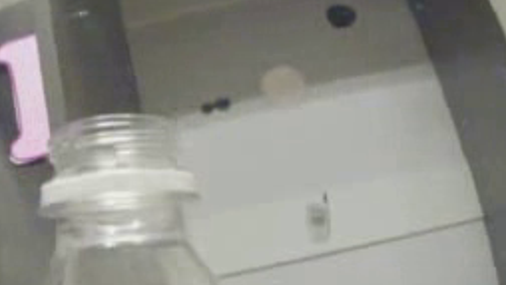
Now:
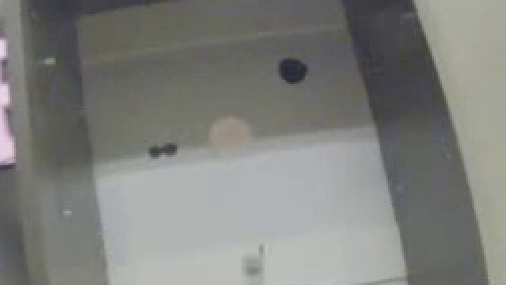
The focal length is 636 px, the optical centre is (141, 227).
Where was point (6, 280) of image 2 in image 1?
hidden
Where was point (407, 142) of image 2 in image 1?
[467, 77]
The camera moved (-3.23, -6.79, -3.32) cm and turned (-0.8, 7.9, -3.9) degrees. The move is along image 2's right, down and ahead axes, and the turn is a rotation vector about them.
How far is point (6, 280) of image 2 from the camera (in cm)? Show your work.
In image 1: hidden, so can't triangulate
Depth ≈ 118.3 cm
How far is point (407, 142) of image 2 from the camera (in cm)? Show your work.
In image 1: (467, 77)
Lens distortion: too large to triangulate
Depth ≈ 67.6 cm
